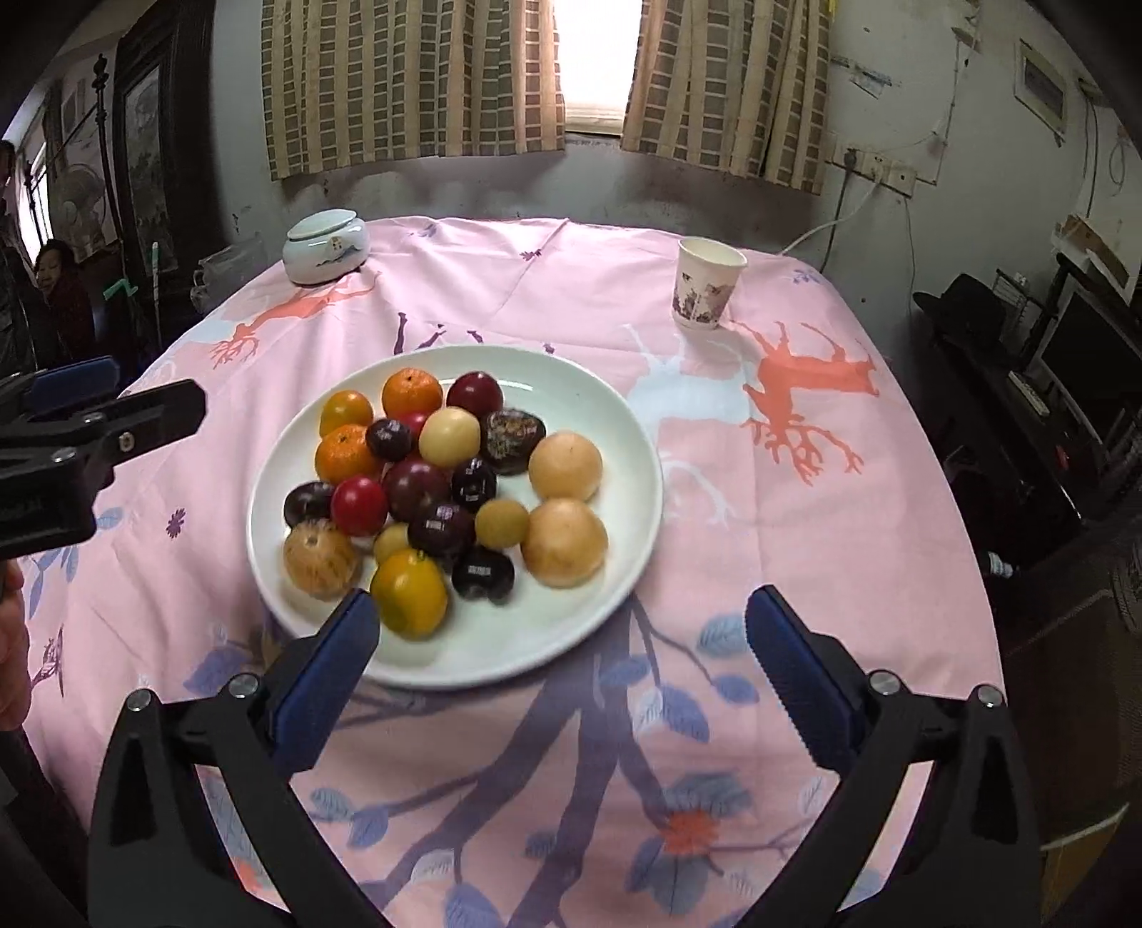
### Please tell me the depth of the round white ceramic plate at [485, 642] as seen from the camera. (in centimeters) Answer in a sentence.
The round white ceramic plate at [485, 642] has a depth from the camera of 20 centimeters.

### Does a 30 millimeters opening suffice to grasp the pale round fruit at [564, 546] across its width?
no

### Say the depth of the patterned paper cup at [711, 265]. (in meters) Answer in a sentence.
Relative to the camera, the patterned paper cup at [711, 265] sits at a depth of 0.36 meters.

